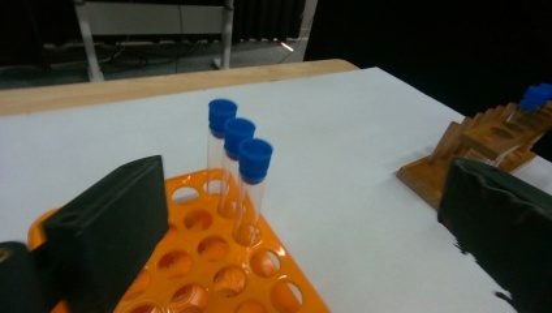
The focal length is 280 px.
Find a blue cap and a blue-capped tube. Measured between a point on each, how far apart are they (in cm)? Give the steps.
Blue cap: pixel (223, 107), depth ≈ 16.1 cm
Blue-capped tube: pixel (255, 149), depth ≈ 14.1 cm
Offset in the image plane ≈ 3.1 cm
Depth offset = 16.1 - 14.1 = 2.0 cm
Total distance = sqrt(offset in the image plane^2 + depth offset^2) = sqrt(3.1^2 + 2.0^2) = 3.7 cm
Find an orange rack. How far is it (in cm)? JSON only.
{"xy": [206, 274], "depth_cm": 15.4}
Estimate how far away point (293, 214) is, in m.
0.260
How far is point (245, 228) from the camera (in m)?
0.168
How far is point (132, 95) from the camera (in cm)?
39.6
